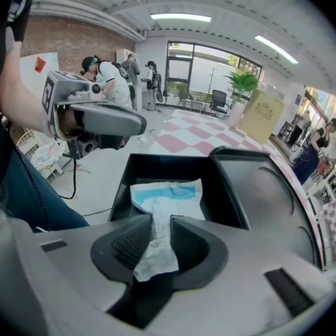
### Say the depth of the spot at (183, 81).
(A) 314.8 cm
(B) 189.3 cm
(A)

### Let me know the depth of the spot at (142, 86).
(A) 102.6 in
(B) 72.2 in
(A)

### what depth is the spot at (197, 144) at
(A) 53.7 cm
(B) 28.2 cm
(B)

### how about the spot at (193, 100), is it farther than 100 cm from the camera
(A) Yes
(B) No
(A)

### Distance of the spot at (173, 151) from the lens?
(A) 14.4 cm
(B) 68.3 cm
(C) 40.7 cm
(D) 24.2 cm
(D)

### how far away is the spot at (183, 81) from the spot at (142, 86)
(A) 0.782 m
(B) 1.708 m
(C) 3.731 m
(B)

